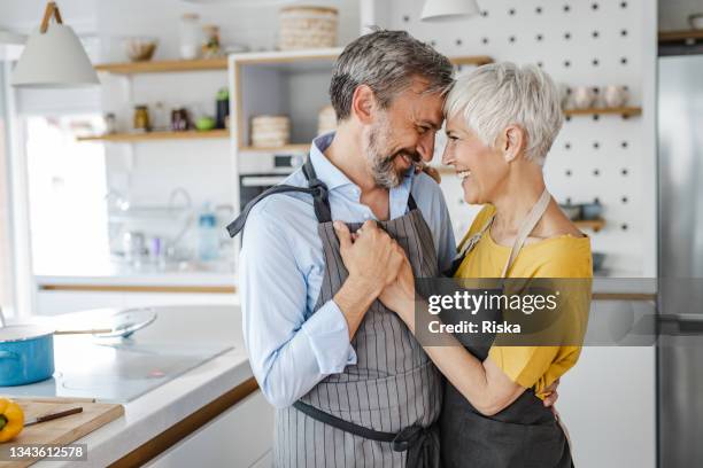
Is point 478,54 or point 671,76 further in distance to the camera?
point 478,54

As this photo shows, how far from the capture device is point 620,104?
3.86 meters

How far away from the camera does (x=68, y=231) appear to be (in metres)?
5.76

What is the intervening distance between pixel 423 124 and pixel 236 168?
9.87 feet

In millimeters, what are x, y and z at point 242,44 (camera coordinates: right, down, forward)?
(-671, -1174, 4969)

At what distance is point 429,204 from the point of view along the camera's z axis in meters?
1.78

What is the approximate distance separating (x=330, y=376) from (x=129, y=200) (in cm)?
401

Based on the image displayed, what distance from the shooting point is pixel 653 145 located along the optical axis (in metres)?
3.68

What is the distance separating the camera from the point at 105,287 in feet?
15.3

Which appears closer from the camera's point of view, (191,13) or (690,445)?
(690,445)

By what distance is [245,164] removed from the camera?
4484 mm

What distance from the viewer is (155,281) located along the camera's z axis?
457 centimetres

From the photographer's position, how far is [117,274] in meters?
4.62

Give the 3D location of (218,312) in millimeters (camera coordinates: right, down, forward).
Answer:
(-449, 267, 2725)

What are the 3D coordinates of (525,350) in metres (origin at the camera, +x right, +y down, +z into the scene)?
(0.31, 0.20, 1.41)

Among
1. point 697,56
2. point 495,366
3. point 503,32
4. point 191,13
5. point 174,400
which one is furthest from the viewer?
point 191,13

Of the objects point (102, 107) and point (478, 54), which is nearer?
point (478, 54)

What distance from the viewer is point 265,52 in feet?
14.9

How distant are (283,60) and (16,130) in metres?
2.36

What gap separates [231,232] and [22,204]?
467 cm

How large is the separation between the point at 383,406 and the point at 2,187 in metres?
4.90

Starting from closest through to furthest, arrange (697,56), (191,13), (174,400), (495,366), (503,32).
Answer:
(495,366) → (174,400) → (697,56) → (503,32) → (191,13)

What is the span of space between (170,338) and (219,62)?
2.70 m
